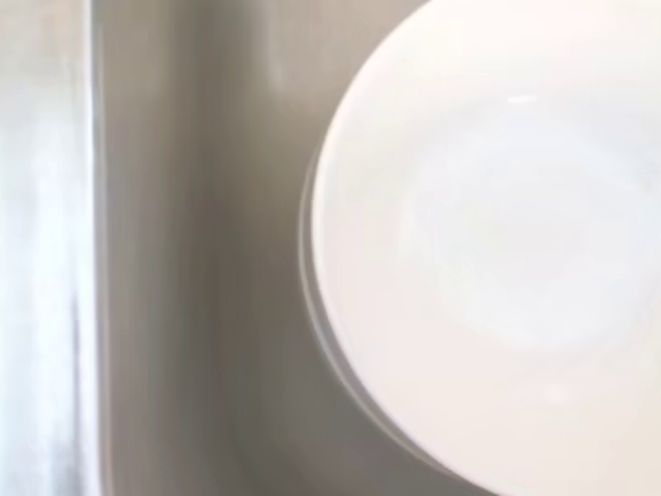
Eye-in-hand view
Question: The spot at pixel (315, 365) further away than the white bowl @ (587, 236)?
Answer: yes

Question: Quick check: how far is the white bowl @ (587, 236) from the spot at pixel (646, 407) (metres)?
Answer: 0.054 m

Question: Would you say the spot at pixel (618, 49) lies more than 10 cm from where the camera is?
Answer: yes

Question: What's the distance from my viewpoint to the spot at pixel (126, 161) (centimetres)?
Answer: 25.9 cm

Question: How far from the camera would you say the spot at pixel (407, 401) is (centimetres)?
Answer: 34.2 cm

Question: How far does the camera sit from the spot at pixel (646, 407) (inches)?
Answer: 13.8 in

